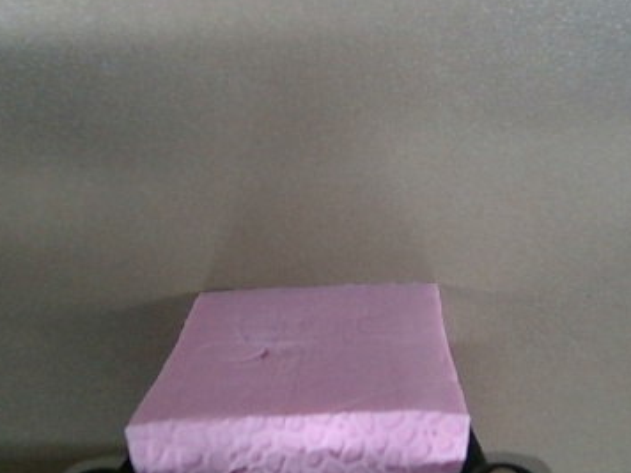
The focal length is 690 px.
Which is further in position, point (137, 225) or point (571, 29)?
point (137, 225)

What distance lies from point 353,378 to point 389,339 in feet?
0.059

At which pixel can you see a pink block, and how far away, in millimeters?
(303, 438), 119 millimeters

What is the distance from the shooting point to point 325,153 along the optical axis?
16.6 centimetres

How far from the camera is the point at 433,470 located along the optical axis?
0.393ft

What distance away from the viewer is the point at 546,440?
0.186m

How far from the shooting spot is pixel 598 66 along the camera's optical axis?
15.5 centimetres

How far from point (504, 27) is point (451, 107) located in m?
0.022

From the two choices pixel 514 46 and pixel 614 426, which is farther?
pixel 614 426

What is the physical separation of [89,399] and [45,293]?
0.031 metres

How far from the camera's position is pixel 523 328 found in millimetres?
177

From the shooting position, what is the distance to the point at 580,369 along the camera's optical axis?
17.9cm

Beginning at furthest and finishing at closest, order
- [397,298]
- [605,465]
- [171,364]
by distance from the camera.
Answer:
[605,465] > [397,298] > [171,364]

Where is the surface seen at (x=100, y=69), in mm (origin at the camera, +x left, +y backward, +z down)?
(51, -163, -40)

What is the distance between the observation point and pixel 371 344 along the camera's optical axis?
0.470 ft

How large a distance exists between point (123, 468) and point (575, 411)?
0.117m

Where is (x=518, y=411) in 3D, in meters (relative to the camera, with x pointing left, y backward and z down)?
(-0.054, -0.184, 0.046)

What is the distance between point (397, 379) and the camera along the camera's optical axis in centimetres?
12.8
